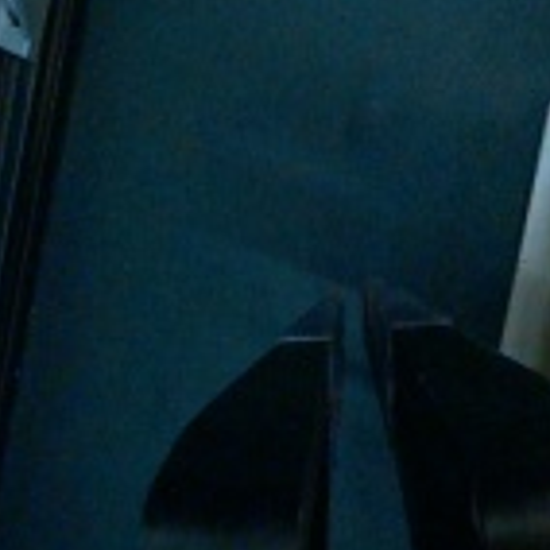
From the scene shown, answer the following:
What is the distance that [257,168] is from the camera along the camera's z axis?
224mm

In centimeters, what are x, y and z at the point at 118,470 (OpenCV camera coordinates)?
(-6.0, 5.6, 24.6)

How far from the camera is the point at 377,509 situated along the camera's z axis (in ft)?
0.708

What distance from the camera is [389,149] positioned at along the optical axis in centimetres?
20.9

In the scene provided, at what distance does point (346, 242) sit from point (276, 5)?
7.0 cm

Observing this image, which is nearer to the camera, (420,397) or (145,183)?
(420,397)

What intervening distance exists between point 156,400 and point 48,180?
0.078 meters

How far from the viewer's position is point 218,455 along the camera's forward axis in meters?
0.082

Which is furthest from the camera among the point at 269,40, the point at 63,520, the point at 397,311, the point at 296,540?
the point at 63,520

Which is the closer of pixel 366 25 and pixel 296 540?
pixel 296 540

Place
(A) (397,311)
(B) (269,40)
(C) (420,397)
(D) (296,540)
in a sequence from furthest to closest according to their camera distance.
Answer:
(B) (269,40) > (A) (397,311) > (C) (420,397) > (D) (296,540)

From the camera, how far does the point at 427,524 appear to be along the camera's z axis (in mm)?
110

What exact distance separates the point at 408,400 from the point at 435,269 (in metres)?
0.106

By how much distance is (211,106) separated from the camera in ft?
0.750

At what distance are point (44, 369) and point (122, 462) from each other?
0.140ft

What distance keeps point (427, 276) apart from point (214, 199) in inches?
3.21

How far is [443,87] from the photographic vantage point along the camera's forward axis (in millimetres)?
203

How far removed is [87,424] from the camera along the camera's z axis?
0.249 meters

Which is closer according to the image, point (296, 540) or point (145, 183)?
point (296, 540)

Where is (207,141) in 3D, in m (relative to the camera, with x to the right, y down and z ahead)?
(-0.025, -0.038, 0.230)

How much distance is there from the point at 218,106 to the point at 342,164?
0.165ft

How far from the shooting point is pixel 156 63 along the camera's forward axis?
235 millimetres

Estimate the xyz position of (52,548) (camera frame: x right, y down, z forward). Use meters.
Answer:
(-0.087, 0.080, 0.255)
